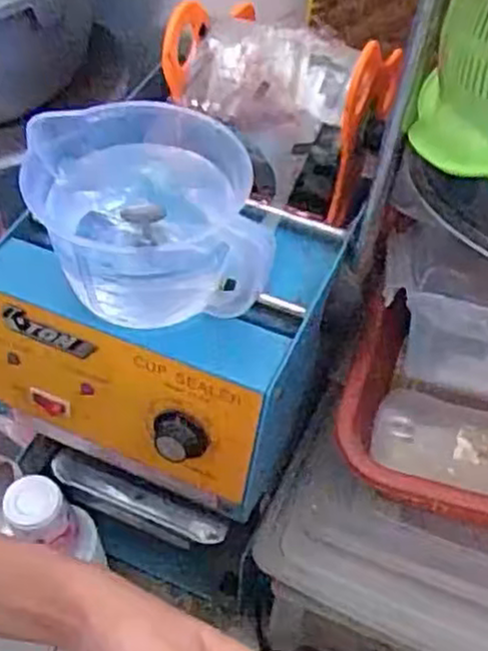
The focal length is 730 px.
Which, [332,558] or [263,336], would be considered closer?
[263,336]

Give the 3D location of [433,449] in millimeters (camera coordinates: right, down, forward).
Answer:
(123, 81, 468)

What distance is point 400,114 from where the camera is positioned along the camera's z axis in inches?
16.59

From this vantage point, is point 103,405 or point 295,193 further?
point 295,193

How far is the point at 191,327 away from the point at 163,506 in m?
0.206

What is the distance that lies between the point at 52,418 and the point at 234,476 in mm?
134

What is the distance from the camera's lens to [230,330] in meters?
0.437

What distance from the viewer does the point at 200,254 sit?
434 millimetres

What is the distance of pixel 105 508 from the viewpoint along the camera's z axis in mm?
595

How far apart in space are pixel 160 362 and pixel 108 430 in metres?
0.085

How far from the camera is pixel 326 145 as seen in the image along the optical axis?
53.6 centimetres

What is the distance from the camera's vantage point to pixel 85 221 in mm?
432

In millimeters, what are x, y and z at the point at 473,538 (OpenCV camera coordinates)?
(161, 149, 500)

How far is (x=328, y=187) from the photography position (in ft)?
1.815

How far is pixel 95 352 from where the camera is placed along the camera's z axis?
1.448 ft

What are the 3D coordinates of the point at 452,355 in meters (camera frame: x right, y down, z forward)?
(0.129, 0.019, 0.450)

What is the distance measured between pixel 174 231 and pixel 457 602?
31.2 centimetres

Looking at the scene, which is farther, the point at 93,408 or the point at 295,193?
the point at 295,193

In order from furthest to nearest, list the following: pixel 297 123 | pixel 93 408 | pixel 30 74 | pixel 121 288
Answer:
1. pixel 30 74
2. pixel 297 123
3. pixel 93 408
4. pixel 121 288

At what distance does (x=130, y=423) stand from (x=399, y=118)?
246 millimetres

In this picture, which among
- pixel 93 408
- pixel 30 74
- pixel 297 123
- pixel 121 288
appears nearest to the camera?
pixel 121 288

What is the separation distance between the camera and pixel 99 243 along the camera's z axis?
0.429m

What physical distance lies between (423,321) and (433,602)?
0.650 ft
